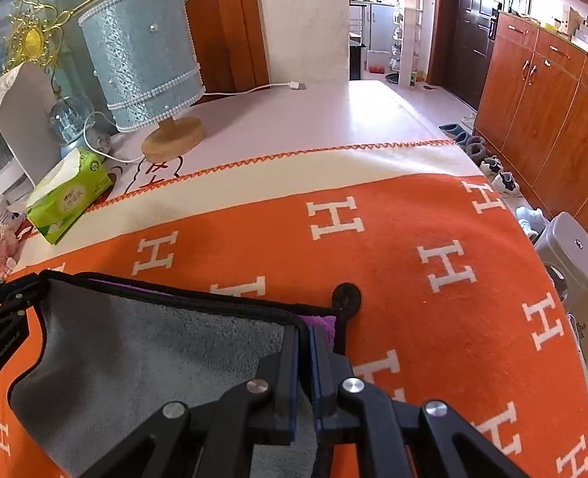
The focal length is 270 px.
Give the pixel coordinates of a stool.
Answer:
(566, 245)

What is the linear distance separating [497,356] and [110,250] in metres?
0.38

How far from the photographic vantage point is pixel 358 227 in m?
0.23

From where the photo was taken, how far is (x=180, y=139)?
1.118ft

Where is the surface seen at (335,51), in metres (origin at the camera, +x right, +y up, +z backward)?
(0.076, 0.366, -0.427)

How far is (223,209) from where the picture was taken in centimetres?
26.4

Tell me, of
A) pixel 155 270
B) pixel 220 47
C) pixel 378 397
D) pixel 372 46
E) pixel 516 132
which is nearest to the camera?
pixel 378 397

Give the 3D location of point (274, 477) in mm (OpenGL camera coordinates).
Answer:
(-12, -129, -104)

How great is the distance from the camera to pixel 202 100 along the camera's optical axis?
0.48 m

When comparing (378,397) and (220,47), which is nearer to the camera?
(378,397)

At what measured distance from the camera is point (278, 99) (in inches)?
16.75

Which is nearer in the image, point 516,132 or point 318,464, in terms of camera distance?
point 318,464

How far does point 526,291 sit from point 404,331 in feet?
0.43

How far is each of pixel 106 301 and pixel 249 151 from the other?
236mm

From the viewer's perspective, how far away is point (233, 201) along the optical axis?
0.27 metres

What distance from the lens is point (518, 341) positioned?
14.8 centimetres

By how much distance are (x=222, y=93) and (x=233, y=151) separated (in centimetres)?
24.0

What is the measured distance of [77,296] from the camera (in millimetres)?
182
